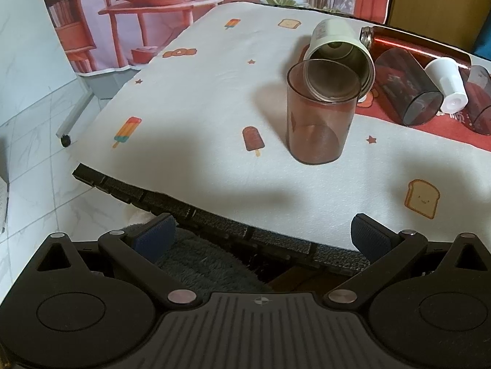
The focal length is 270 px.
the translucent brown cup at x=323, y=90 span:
10 cm
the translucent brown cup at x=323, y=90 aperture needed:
6 cm
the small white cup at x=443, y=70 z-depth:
32 cm
